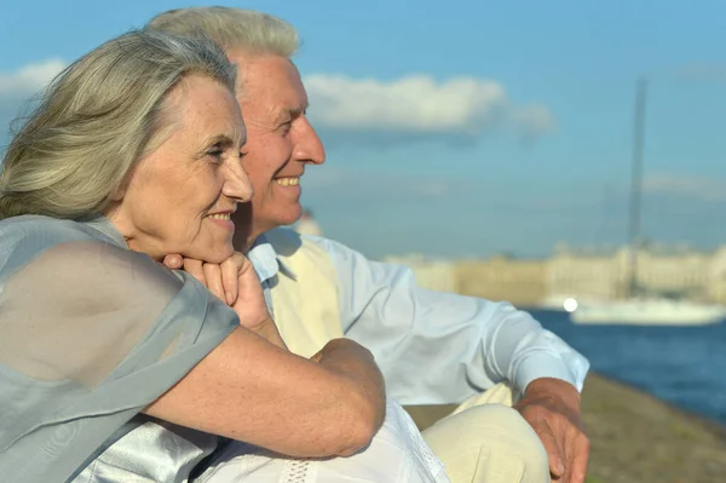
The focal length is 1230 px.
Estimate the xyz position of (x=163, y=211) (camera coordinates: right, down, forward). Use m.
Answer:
(-0.35, -0.05, 2.17)

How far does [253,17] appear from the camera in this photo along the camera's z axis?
10.3 feet

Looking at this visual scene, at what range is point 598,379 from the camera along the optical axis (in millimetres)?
17547

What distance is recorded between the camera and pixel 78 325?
6.12ft

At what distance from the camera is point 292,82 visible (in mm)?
3125

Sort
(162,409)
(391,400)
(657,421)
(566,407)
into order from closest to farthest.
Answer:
(162,409)
(391,400)
(566,407)
(657,421)

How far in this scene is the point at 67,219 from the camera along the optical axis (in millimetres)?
2039

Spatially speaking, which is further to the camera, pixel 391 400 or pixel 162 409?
pixel 391 400

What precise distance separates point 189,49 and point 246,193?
28 cm

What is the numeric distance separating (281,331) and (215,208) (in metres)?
0.82

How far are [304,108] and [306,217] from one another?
12.1ft

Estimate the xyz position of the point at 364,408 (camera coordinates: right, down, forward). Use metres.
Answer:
(0.00, 0.28, 2.08)

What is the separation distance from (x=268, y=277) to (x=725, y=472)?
5.74 meters

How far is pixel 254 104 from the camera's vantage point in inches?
120

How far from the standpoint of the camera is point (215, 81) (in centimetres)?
224

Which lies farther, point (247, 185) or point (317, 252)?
point (317, 252)

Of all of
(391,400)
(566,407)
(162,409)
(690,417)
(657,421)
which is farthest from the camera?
(690,417)

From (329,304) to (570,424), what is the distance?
2.38ft

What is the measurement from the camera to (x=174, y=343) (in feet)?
6.31

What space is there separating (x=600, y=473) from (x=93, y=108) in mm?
5530

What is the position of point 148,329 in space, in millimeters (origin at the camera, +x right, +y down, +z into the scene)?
(-332, 137, 1910)

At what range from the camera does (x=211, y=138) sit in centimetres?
219

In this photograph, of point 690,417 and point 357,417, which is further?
point 690,417
